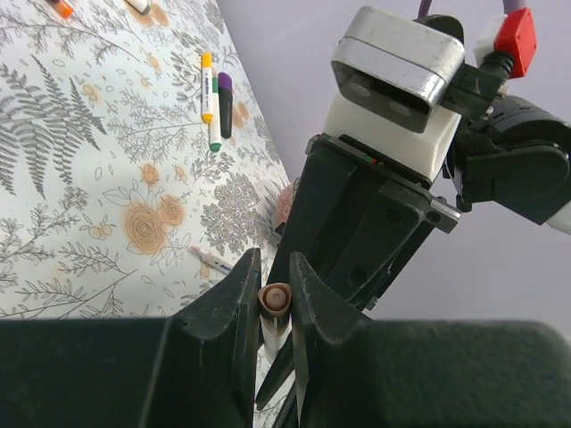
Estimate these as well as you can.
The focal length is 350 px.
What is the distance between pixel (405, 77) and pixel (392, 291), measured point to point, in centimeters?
60.8 cm.
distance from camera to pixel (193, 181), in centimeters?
37.4 cm.
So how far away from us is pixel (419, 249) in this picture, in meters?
0.634 m.
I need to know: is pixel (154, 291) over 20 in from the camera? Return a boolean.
False
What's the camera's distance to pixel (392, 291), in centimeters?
67.0 cm.
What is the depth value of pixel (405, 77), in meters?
0.119 m.
